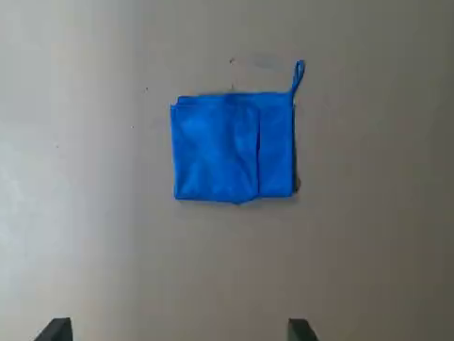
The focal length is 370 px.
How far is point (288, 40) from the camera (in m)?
0.488
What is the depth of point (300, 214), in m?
0.532
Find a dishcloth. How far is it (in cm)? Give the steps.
Pixel: (234, 147)
Edges: (171, 137), (294, 131)
Size in pixels = sqrt((294 - 171)**2 + (137 - 131)**2) = 123 px
Actual size ~ 17.1 cm
Distance = focal length * actual size / size in pixels = 370 * 17.1 / 123 = 51.4 cm
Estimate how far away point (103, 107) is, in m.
0.516
